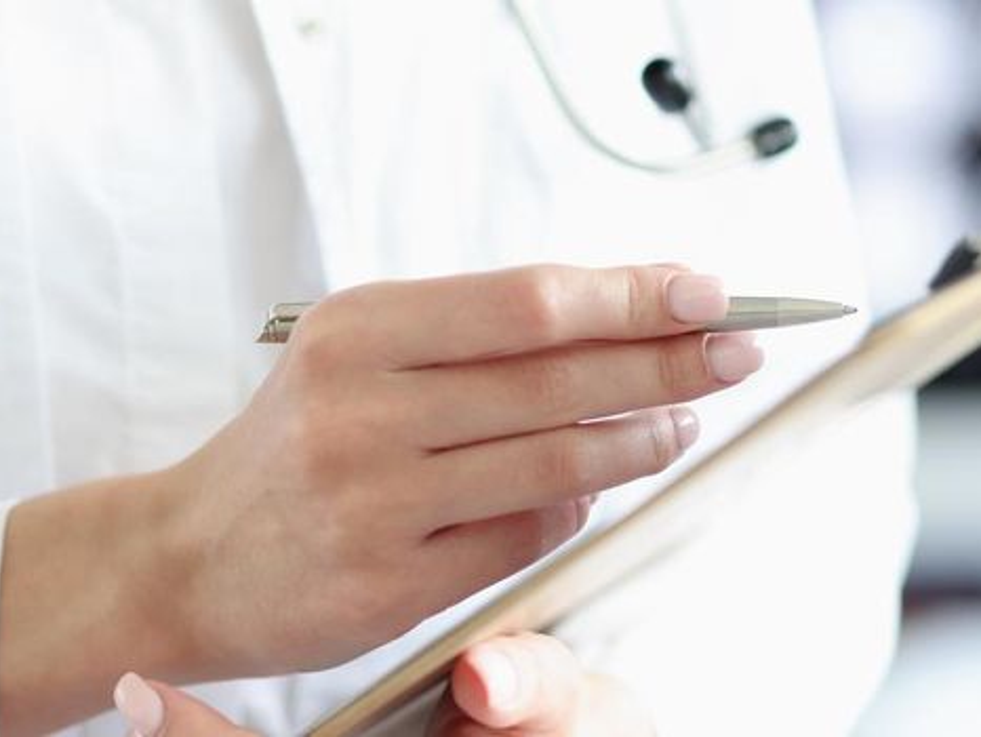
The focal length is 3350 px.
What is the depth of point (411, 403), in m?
0.816
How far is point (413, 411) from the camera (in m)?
0.816
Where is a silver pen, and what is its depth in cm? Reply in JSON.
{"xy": [727, 323], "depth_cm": 76.0}
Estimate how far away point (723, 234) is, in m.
1.105
